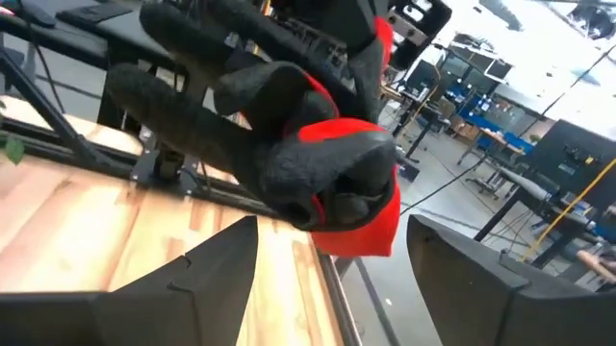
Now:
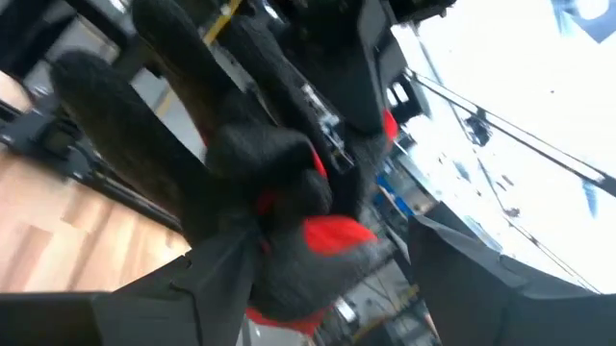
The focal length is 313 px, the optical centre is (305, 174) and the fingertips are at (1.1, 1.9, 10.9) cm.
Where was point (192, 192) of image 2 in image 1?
[229, 145]
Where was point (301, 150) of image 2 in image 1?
[287, 73]
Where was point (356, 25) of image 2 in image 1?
out of view
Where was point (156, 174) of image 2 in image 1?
[202, 141]
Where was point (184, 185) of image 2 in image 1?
[222, 141]
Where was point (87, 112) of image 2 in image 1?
[143, 109]
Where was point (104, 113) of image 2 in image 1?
[148, 105]
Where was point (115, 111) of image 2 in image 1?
[153, 99]
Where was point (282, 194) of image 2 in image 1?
[293, 119]
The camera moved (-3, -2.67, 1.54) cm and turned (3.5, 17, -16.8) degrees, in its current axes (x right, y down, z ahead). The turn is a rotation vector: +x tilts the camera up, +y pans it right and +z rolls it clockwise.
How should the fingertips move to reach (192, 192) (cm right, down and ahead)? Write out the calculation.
Match in image 1: (229, 145)
Lens distortion: small
Without the rotation = (229, 145) rotated by (-3.5, -17, 16.8) degrees = (133, 124)
Disparity in y = 124 - 192 = -68 px
Pixels from centre = 124 - 174 = -50 px
Depth = (focal length · move down - pixels from centre · move ahead) / disparity = (313 · (-2.67) - (-50) · 1.54) / (-68) = (-835.71 - (-77)) / (-68) = -758.71 / (-68) = 11.2 cm
Right of the camera = (x - centre x) · depth / focal length = (192 - 305) · 11.2 / 313 = -4.0 cm
Down from the camera = (y - centre y) · depth / focal length = (192 - 174) · 11.2 / 313 = 0.6 cm
Offset = (right, down, depth) - fingertips = (-4.0, 0.6, 11.2) - (1.1, 1.9, 10.9) = (-5.1, -1.3, 0.3) cm
If I closed now, would that point be between the fingertips? no
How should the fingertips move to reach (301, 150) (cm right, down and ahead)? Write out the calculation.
Match in image 1: (287, 73)
Lens distortion: small
Without the rotation = (287, 73) rotated by (-3.5, -17, 16.8) degrees = (221, 75)
Disparity in x = 221 - 301 = -80 px
Pixels from centre = 221 - 305 = -84 px
Depth = (focal length · move right - pixels from centre · move ahead) / disparity = (313 · (-3) - (-84) · 1.54) / (-80) = (-939 - (-129.36)) / (-80) = -809.64 / (-80) = 10.1 cm
Right of the camera = (x - centre x) · depth / focal length = (301 - 305) · 10.1 / 313 = -0.1 cm
Down from the camera = (y - centre y) · depth / focal length = (150 - 174) · 10.1 / 313 = -0.8 cm
Offset = (right, down, depth) - fingertips = (-0.1, -0.8, 10.1) - (1.1, 1.9, 10.9) = (-1.2, -2.7, -0.8) cm
If I closed now, would that point be between the fingertips? no
